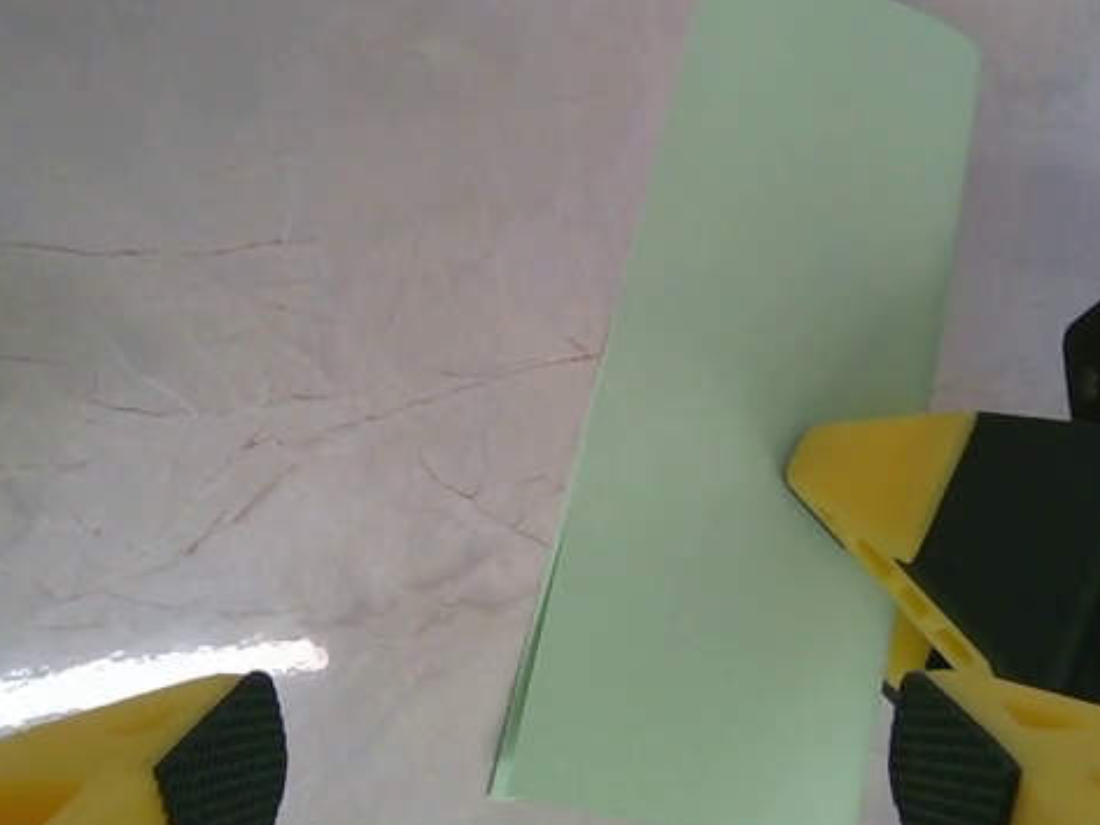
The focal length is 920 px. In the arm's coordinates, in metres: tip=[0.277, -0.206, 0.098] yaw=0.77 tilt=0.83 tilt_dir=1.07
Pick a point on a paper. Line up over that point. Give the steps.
Paper: pixel (707, 651)
Going straight down, the gripper lands at: (222, 515)
Gap right in the picture ≈ 0.108 m
Gap up in the picture ≈ -0.063 m
Picture right, in the arm's axes = (cos(yaw), sin(yaw)) = (cos(0.77), sin(0.77)) = (0.718, 0.696)
Picture up, in the arm's axes = (-sin(yaw), cos(yaw)) = (-0.696, 0.718)
Move = gap right × picture right + gap up × picture up = 0.108 × (0.718, 0.696) + (-0.063) × (-0.696, 0.718) = (0.121, 0.030) m
Target = tip + move = (0.277, -0.206) + (0.121, 0.030) = (0.398, -0.176) m
Distance to move = √(0.121² + 0.030²) = 0.125 m
Lined up already (within 0.02 m)? 0.125 ≥ 0.02, so no
